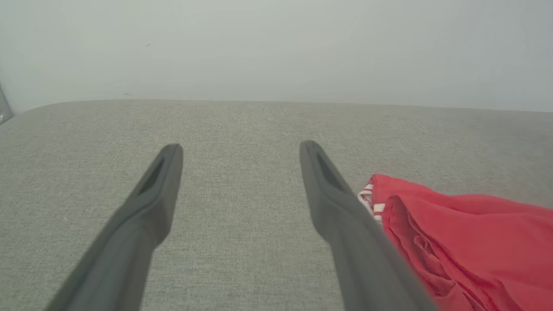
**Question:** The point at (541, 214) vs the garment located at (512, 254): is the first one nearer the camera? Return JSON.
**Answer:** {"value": false}

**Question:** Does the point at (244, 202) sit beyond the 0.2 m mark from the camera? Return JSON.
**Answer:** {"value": true}

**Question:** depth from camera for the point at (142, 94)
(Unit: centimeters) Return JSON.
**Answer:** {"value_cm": 64.2}

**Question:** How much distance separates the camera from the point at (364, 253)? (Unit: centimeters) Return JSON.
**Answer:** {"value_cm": 6.9}

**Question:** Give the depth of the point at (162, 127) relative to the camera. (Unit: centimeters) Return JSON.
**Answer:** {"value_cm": 38.7}

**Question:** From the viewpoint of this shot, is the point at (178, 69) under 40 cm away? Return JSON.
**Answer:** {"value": false}

